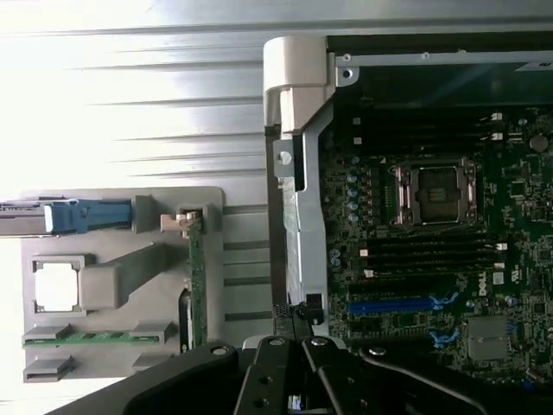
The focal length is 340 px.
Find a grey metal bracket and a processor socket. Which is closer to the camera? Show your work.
Grey metal bracket: at (282, 147), depth ≈ 22.3 cm
Processor socket: at (436, 189), depth ≈ 36.0 cm
Compare the depths: 22.3 < 36.0
Closer: grey metal bracket
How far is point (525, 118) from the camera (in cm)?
36.4
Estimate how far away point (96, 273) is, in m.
0.23
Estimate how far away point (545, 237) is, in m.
0.37
